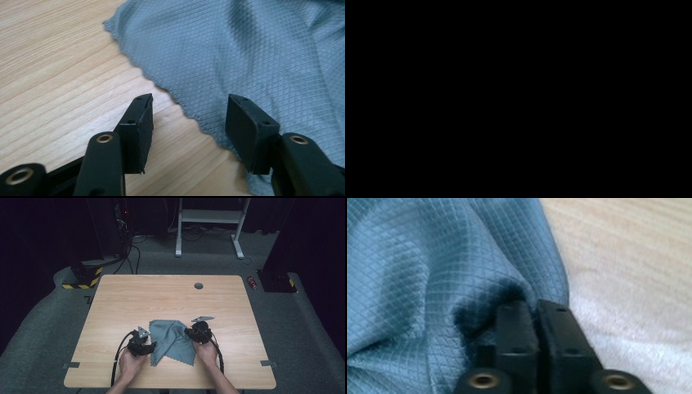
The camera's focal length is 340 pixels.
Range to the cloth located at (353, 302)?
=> 4.2 inches, roughly.
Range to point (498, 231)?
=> 5.1 inches, roughly.
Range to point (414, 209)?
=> 4.9 inches, roughly.
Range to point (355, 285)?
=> 4.3 inches, roughly.
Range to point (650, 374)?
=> 4.4 inches, roughly.
